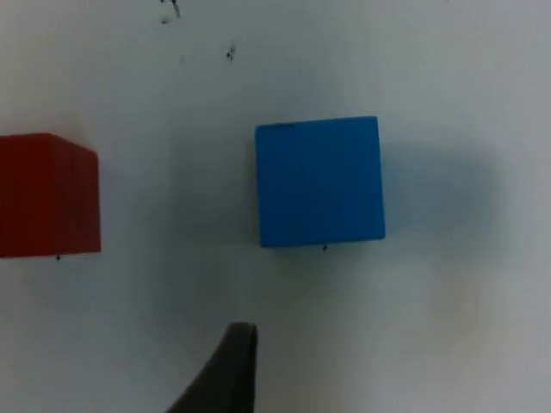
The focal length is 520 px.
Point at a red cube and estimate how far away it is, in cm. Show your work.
Location: (48, 172)
Endpoints: (46, 133), (50, 254)
Size in the image = sqrt((50 - 46)^2 + (254 - 133)^2) = 121 px
Physical size: about 5.0 cm
Distance = focal length * physical size / size in the image = 520 * 5.0 / 121 = 21.5 cm
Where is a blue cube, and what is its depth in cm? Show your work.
Location: (318, 168)
Endpoints: (315, 121), (323, 244)
Size in the image = sqrt((323 - 315)^2 + (244 - 121)^2) = 123 px
Physical size: about 5.0 cm
Distance = focal length * physical size / size in the image = 520 * 5.0 / 123 = 21.1 cm
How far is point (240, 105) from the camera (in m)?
0.27
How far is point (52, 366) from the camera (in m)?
0.26
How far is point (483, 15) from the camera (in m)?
0.26
